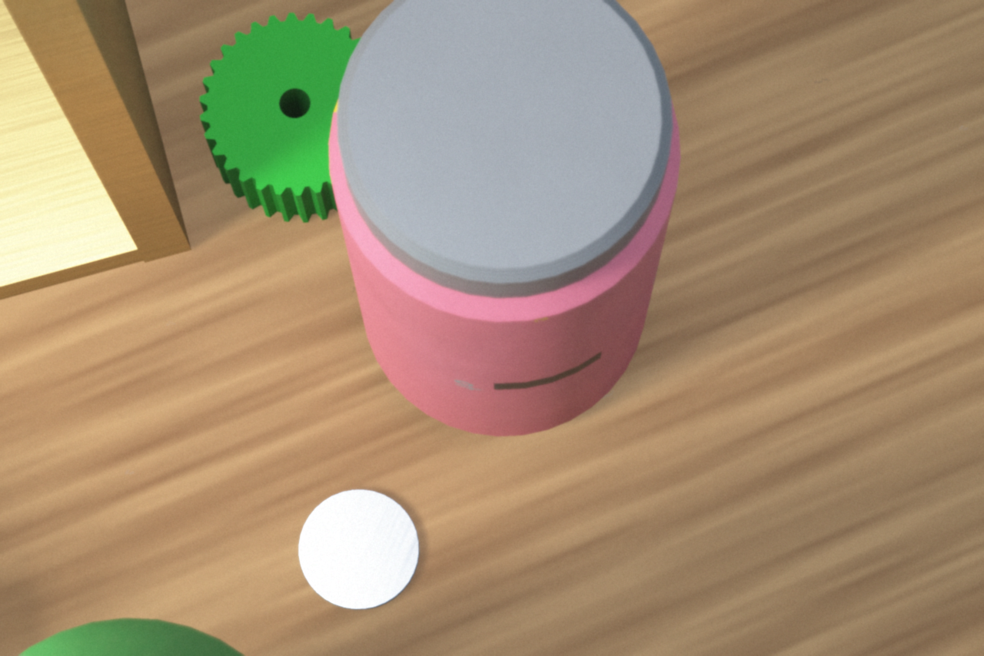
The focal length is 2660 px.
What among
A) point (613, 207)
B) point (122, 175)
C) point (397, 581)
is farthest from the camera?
point (397, 581)

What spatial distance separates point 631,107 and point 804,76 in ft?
0.496

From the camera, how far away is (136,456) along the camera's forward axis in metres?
0.565

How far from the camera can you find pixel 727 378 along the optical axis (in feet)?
1.863

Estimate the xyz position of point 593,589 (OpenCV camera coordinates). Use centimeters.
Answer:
(2.1, 5.5, 55.8)

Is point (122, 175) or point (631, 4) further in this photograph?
point (631, 4)

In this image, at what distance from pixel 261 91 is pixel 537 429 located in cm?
9.2

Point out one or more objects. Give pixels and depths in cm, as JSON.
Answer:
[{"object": "gear", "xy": [277, 114], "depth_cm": 55.8}]

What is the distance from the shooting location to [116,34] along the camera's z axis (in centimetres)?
51.1

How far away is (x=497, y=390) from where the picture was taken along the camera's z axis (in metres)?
0.511

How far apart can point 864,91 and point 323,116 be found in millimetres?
119

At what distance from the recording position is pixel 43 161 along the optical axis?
0.568m

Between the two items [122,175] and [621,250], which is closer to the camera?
[621,250]

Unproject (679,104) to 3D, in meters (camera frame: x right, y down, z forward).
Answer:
(0.041, -0.049, 0.581)

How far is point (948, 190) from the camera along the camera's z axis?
577 mm

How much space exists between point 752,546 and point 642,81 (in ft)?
0.494

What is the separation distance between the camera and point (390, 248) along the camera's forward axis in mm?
443

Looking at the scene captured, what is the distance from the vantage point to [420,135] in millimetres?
439
